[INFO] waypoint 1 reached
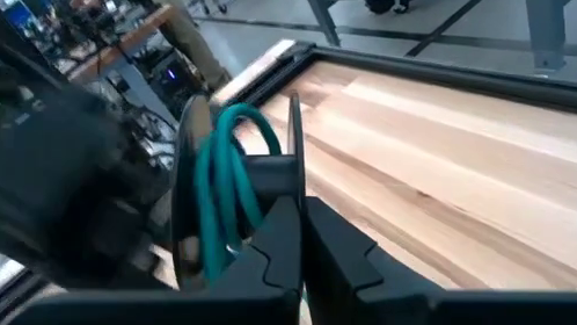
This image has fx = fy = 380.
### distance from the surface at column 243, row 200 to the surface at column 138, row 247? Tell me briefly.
Best guess: 8.9 centimetres.

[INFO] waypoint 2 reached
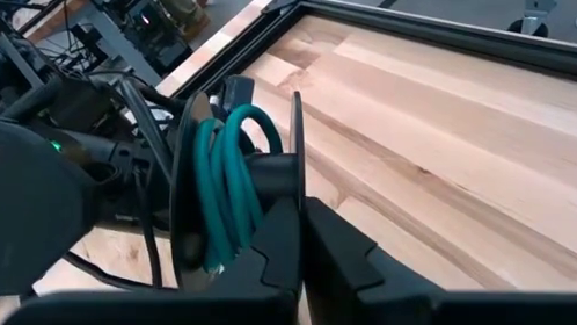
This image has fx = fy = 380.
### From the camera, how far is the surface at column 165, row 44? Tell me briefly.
Estimated at 242.1 centimetres.

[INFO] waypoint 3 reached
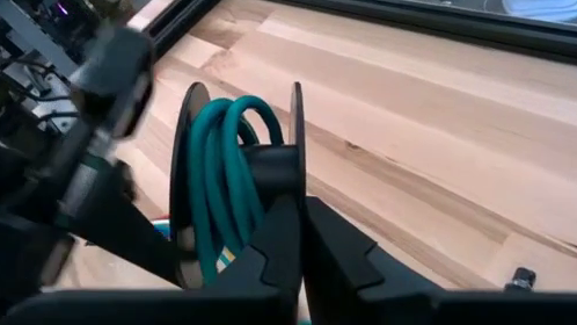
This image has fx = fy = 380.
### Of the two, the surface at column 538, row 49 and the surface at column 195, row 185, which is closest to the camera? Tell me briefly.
The surface at column 195, row 185.

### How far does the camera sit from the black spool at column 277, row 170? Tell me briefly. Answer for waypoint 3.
Close to 11.4 centimetres.

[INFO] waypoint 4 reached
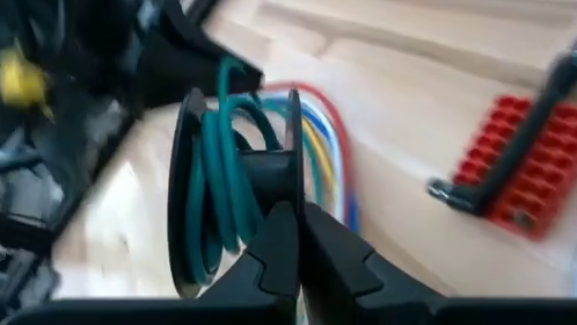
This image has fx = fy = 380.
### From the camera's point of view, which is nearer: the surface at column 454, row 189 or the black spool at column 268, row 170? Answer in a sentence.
That would be the black spool at column 268, row 170.

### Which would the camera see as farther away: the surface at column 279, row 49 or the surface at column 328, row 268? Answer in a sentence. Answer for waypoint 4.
The more distant is the surface at column 279, row 49.

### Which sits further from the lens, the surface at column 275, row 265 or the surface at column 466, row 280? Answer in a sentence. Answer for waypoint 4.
The surface at column 466, row 280 is more distant.

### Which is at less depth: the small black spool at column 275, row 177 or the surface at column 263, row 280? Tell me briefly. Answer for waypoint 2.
the surface at column 263, row 280

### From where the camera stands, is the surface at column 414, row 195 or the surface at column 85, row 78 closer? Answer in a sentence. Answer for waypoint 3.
The surface at column 85, row 78 is nearer.

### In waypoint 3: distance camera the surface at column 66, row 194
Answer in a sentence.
I'd say 12.9 centimetres.

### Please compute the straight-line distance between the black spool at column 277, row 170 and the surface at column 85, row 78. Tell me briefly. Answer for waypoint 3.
Close to 7.6 centimetres.

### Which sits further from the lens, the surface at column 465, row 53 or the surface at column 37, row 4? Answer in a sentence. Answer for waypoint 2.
The surface at column 37, row 4 is further away.

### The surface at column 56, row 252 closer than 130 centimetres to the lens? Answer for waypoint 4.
Yes.

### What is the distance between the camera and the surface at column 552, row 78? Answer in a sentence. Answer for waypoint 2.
The camera is 35.3 centimetres from the surface at column 552, row 78.

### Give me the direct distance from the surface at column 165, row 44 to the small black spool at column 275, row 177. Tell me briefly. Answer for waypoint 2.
About 256.7 centimetres apart.

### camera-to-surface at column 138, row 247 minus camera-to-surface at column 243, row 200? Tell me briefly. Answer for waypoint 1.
6.2 centimetres.

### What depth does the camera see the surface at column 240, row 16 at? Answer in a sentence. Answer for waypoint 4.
It's about 51.5 centimetres away.

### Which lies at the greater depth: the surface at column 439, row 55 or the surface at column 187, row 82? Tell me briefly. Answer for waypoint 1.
Probably the surface at column 187, row 82.

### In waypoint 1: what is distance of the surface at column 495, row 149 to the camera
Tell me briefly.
Somewhere near 36.9 centimetres.

